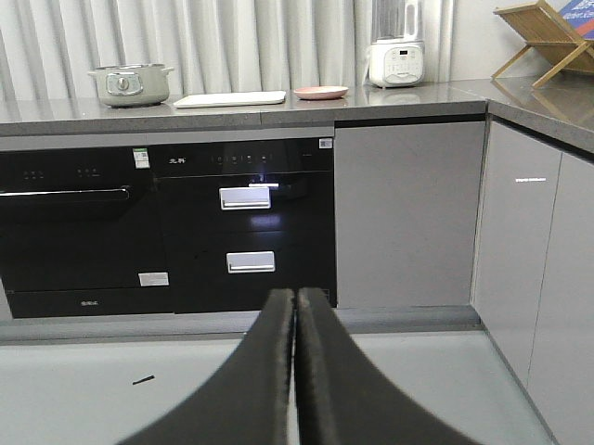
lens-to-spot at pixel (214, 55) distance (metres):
1.96
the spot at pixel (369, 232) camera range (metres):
1.55
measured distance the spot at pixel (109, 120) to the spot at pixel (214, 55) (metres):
0.70
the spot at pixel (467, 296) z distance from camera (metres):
1.64
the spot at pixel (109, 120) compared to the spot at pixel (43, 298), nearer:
spot at pixel (109, 120)
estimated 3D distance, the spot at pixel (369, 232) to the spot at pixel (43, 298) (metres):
1.19
